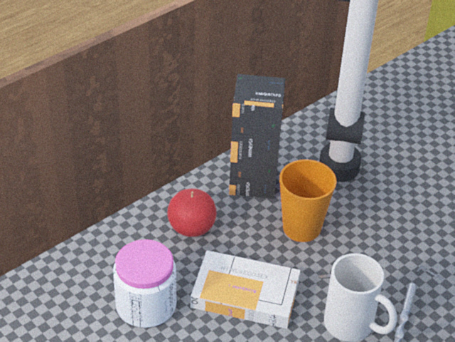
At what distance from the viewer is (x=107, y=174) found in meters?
1.974

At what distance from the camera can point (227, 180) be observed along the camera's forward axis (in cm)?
166.6

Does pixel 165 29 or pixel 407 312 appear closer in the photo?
pixel 407 312

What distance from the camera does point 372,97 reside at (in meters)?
1.830

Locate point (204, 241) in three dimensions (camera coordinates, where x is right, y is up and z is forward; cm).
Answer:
(-3.6, -10.9, 157.0)

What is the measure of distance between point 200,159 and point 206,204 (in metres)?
0.622

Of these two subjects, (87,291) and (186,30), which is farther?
(186,30)

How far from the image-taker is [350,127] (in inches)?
62.95

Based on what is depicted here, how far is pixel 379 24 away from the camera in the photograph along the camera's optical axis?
339.0 cm

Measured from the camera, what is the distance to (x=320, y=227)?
156.5cm

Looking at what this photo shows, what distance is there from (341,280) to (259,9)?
730 mm

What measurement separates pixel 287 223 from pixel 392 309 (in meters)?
0.248

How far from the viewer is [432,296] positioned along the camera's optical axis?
1.506 meters

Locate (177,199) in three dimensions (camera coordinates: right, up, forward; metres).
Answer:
(-0.077, -0.043, 1.543)

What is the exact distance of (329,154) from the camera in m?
1.666

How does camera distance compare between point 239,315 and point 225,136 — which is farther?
point 225,136

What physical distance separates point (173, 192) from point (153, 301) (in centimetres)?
28.2

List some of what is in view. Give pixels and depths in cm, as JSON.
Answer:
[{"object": "box", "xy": [256, 135], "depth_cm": 154.6}, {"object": "jar", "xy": [145, 283], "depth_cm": 137.9}]
